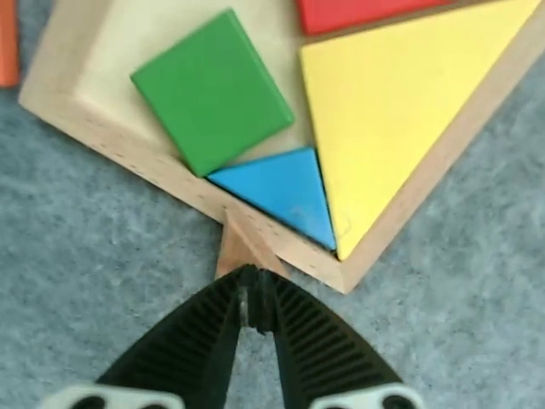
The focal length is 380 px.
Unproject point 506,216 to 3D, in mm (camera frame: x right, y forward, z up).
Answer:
(76, 132, -4)

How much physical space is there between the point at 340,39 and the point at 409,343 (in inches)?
4.44

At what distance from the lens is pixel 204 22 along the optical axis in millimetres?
109

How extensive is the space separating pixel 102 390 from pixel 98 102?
0.082 metres

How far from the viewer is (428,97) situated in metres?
0.112

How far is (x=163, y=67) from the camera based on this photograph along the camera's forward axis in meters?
0.108

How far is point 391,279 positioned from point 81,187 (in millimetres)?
112

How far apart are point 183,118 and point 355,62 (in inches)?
2.03

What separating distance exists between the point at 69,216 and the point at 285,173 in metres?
0.076

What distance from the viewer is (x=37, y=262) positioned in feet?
0.450

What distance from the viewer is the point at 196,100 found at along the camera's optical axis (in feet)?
0.363

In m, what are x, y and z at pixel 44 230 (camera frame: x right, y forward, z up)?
(-0.082, 0.133, -0.009)

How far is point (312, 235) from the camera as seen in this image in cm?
12.5

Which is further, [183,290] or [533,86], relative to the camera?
[183,290]

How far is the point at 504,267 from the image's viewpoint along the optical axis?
0.138 m

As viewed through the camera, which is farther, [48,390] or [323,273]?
[48,390]

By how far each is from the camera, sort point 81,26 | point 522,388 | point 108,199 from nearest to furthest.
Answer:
1. point 81,26
2. point 108,199
3. point 522,388

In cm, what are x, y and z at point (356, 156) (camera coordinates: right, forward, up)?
(2.2, 11.7, 1.5)

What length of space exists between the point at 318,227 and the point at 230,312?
40mm

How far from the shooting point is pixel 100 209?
0.429 ft

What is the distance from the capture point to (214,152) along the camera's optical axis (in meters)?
0.115

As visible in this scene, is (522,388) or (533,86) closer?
(533,86)

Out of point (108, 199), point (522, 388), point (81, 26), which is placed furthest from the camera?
point (522, 388)
